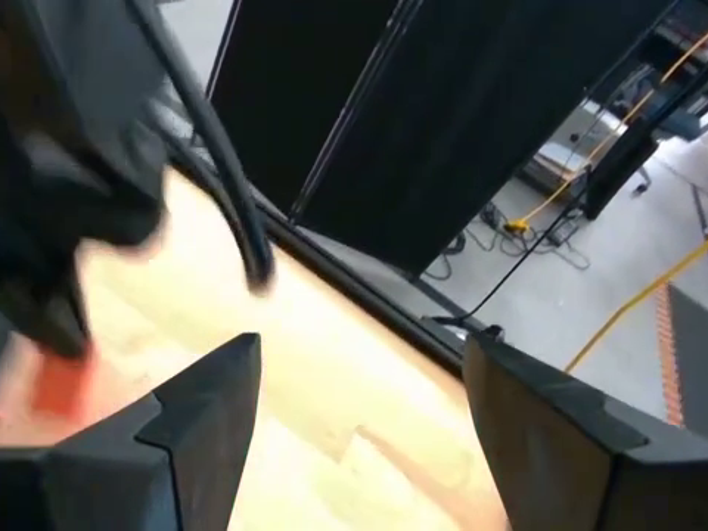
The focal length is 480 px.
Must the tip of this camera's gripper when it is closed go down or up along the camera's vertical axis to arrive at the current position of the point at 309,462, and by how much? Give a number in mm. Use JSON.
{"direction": "down", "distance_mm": 134}

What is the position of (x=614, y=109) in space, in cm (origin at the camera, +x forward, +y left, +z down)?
(287.9, -150.7, -90.6)

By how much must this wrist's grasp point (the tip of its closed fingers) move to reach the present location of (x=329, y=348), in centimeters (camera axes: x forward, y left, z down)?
(33.6, 2.6, 5.9)

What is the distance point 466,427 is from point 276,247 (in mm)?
259

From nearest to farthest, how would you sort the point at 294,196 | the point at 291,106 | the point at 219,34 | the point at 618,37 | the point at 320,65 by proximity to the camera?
1. the point at 618,37
2. the point at 320,65
3. the point at 291,106
4. the point at 294,196
5. the point at 219,34

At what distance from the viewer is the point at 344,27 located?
1321 mm

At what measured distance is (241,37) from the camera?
152.9 centimetres

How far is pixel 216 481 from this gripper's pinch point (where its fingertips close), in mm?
46

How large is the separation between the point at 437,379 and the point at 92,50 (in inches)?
16.57

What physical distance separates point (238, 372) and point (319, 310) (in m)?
0.388

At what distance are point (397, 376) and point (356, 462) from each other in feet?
0.331

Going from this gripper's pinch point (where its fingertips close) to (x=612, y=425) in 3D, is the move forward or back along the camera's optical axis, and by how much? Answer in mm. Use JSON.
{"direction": "back", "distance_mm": 44}

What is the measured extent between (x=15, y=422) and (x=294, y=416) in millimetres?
197

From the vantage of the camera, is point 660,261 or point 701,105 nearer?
point 701,105

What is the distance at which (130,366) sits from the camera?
347 mm

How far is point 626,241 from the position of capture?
10.471 feet

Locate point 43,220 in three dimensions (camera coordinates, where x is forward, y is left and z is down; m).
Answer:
(0.202, 0.139, -0.020)

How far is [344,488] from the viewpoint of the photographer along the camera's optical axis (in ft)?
1.201

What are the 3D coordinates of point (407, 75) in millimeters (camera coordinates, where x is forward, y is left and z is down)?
(1332, -146, -525)

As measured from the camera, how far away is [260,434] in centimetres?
36.2

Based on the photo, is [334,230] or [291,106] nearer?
[291,106]

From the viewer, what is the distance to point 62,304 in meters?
0.232

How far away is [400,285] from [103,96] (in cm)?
172.4

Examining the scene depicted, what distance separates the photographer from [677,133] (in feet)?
9.322

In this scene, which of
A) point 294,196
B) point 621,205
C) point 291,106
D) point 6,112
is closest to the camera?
point 6,112

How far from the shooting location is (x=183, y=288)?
16.20 inches
